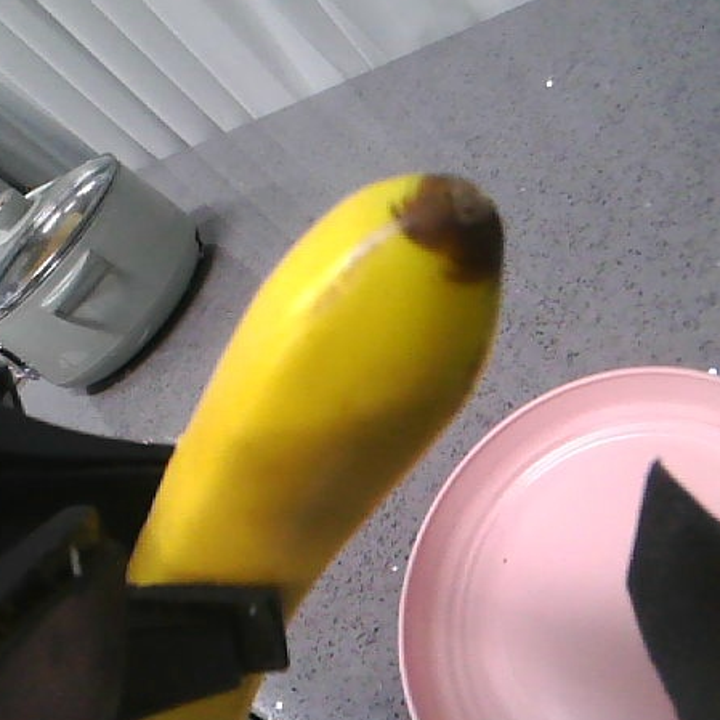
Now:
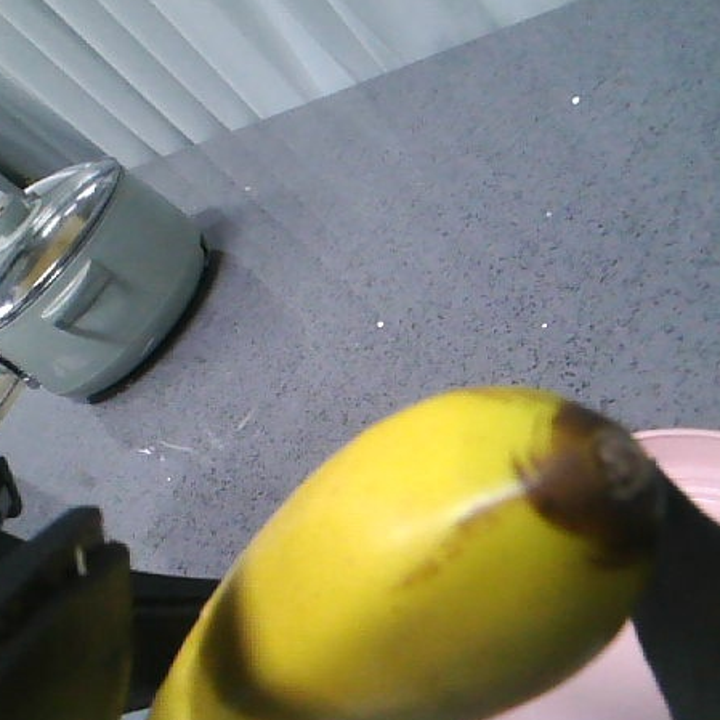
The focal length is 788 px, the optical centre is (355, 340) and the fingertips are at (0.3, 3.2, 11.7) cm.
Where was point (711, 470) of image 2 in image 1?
[661, 405]
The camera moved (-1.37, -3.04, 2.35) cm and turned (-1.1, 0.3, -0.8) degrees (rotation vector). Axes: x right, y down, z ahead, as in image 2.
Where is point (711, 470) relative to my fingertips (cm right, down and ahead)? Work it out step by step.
In image 1: (661, 405)
Lens distortion: small
With the camera's turn undone = (661, 405) rotated by (1.1, -0.3, 0.8) degrees = (655, 394)
Parallax in y = 394 - 470 = -76 px
Pixels from centre = 394 - 340 = 54 px
Depth = (focal length * move down - pixels from centre * move ahead) / parallax = (788 * (-3.04) - 54 * 2.35) / (-76) = (-2395.52 - 126.9) / (-76) = -2522.42 / (-76) = 33.2 cm
Right of the camera ≈ 14.9 cm
Down from the camera ≈ 5.4 cm
From the fingertips = (right, down, depth) - fingertips = (14.9, 5.4, 33.2) - (0.3, 3.2, 11.7) = (14.6, 2.2, 21.5) cm
Between the fingers? no
